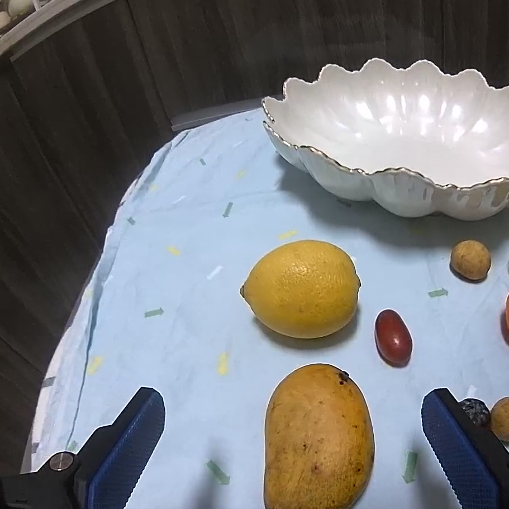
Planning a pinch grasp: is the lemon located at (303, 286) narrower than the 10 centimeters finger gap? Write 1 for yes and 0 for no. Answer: 1
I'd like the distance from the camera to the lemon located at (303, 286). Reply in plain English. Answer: The lemon located at (303, 286) appears at a camera distance of 16.8 centimeters.
